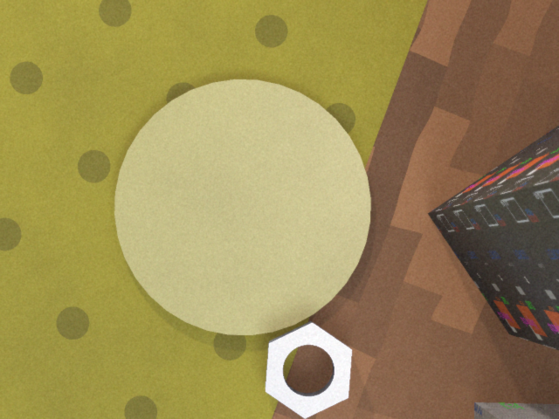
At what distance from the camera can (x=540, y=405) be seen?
0.634 metres

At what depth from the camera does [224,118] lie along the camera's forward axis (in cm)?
64.0

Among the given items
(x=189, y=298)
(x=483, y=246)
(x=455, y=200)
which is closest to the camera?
(x=483, y=246)

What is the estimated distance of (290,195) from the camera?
64.0 centimetres

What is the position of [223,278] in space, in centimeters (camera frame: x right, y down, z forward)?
(-2.2, 2.7, 63.8)

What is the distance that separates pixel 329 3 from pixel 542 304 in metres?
0.193

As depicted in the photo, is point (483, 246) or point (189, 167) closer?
point (483, 246)

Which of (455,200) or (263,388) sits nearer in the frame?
(455,200)

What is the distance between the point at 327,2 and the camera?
0.647 m

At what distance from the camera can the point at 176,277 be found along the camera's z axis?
2.094 feet

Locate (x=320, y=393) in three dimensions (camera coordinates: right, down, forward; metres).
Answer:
(0.016, 0.071, 0.628)

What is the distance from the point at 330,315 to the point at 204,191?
0.070 meters

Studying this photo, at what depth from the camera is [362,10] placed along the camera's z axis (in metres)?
0.647

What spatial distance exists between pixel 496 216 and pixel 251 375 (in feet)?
0.628

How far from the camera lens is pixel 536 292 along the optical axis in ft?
1.637

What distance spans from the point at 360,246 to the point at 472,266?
5.0cm

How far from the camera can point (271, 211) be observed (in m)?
0.639
